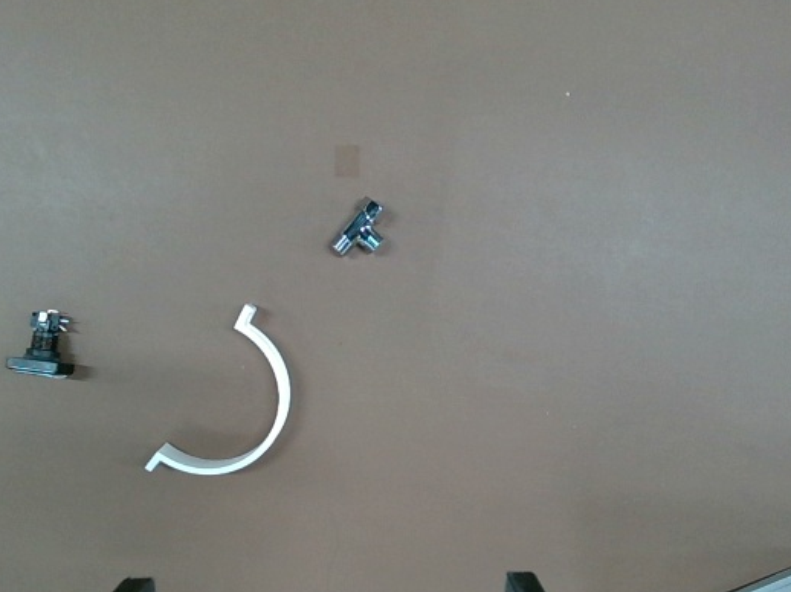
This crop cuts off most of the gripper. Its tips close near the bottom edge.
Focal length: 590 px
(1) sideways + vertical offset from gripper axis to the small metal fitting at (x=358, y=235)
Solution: 0.3 centimeters left / 14.9 centimeters up
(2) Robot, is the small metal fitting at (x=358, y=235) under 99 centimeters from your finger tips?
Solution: yes
